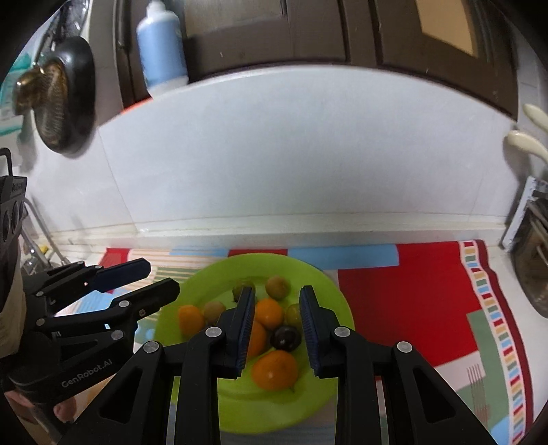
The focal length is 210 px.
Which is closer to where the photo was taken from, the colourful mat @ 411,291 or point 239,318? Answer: Point 239,318.
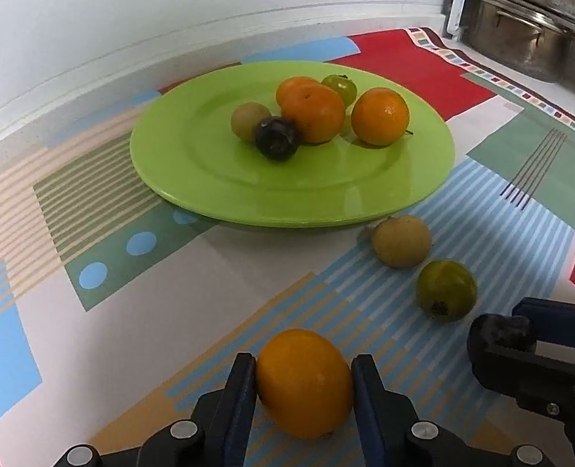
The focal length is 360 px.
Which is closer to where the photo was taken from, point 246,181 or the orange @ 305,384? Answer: The orange @ 305,384.
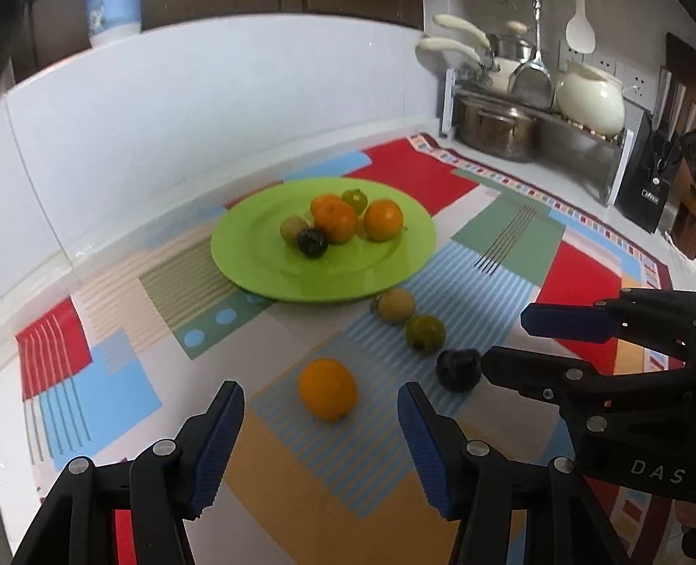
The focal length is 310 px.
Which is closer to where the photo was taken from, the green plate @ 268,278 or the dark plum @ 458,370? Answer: The dark plum.
